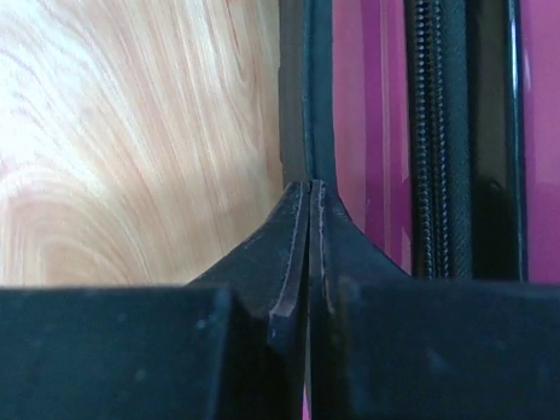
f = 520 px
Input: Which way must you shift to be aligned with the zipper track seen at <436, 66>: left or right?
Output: right
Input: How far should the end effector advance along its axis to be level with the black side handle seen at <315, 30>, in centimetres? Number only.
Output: 3.8
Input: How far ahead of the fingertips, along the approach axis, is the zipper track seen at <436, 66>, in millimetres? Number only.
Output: 28
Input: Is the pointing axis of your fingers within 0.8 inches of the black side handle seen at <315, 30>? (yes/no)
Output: no
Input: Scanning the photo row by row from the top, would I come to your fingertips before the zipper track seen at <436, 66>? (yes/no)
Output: no
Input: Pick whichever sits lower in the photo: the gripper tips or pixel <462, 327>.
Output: pixel <462, 327>
